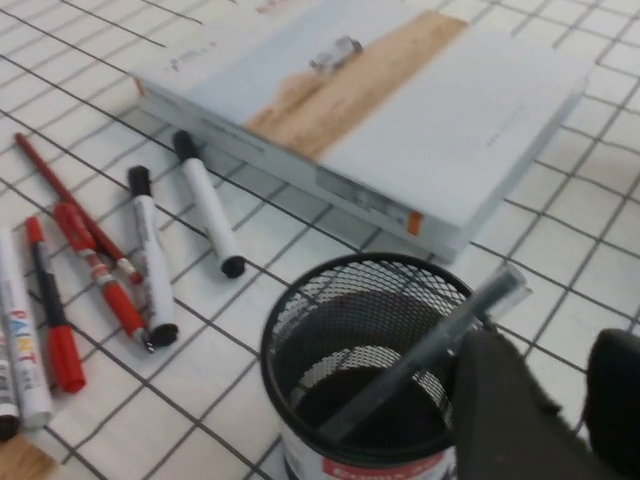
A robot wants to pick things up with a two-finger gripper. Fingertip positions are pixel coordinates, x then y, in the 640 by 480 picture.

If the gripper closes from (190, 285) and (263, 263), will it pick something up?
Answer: No

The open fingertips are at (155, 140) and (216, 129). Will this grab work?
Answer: No

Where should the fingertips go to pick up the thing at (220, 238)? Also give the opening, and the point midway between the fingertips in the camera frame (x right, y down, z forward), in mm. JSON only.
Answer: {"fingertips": [[179, 210], [232, 195]], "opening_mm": 38, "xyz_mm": [-74, -31, 414]}

